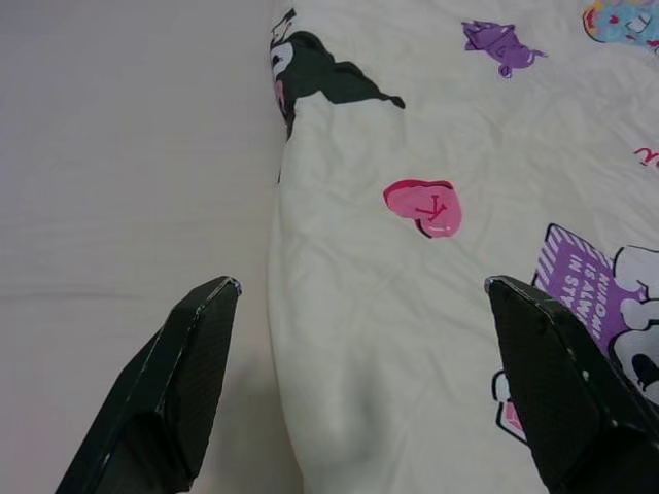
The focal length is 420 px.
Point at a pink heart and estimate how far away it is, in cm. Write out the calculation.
Location: (424, 206)
Opposite edges: (388, 208), (460, 208)
Apparent size = 460 - 388 = 72 px
Real size ≈ 6.5 cm
Depth = focal length · real size / apparent size = 420 · 6.5 / 72 = 37.9 cm
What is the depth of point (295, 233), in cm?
34.9
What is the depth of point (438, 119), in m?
0.440
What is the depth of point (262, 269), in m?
0.373
